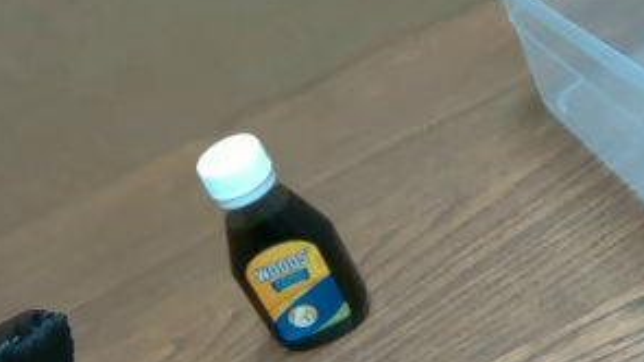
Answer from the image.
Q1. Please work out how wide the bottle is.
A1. roughly 1.9 inches

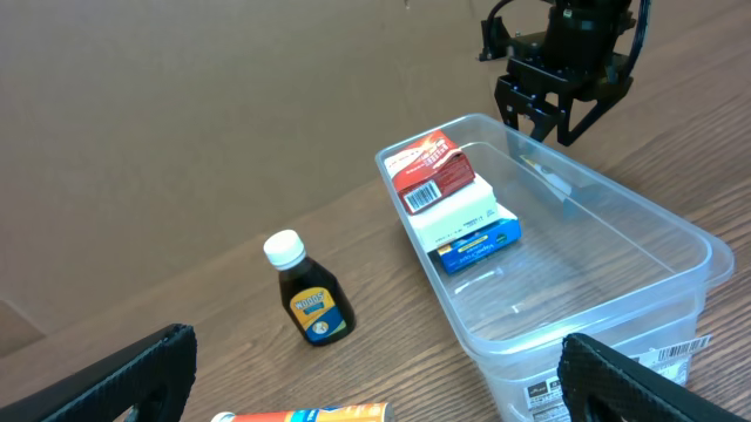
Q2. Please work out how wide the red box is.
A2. roughly 2.7 inches

